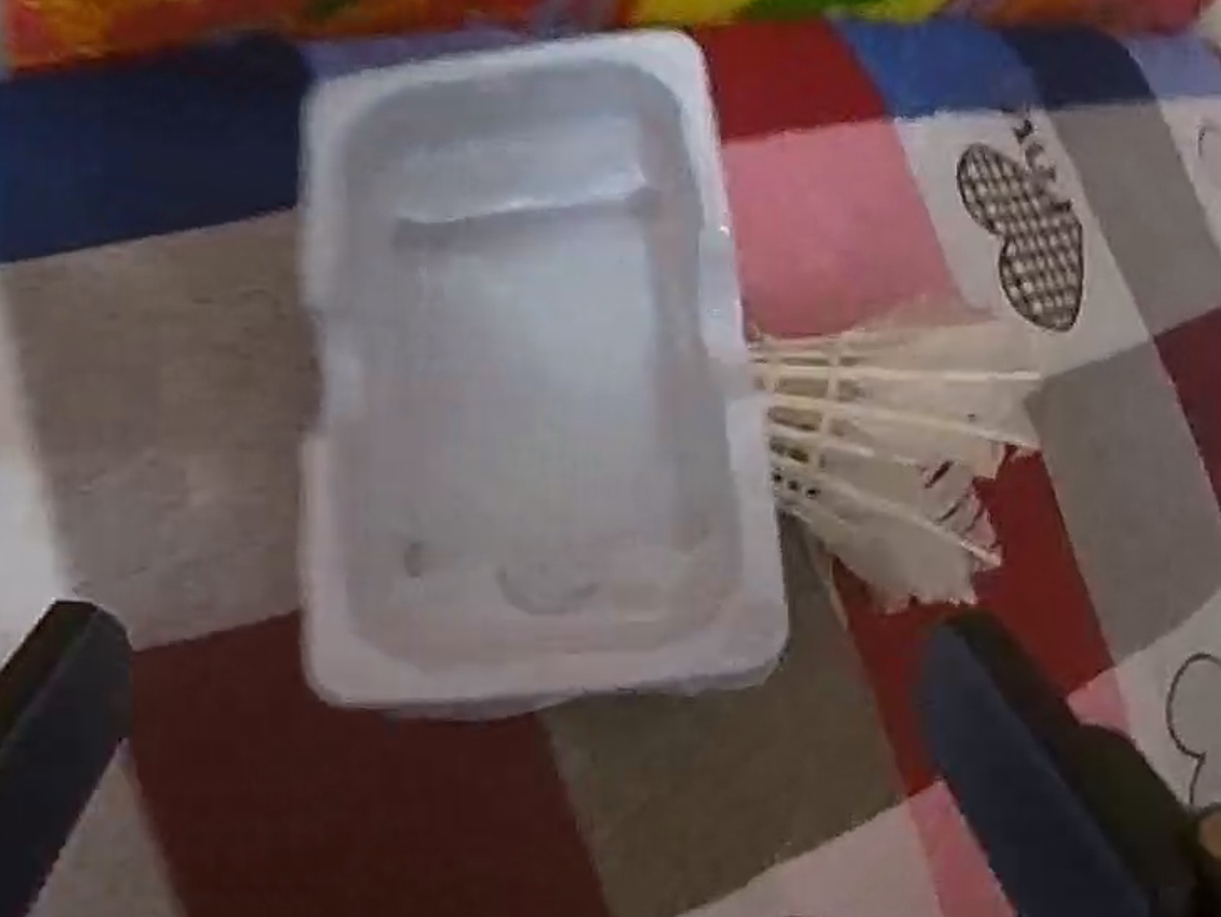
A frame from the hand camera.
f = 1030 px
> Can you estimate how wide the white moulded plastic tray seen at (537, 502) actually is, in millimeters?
70 mm.
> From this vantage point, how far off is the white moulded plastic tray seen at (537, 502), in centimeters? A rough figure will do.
17 cm.
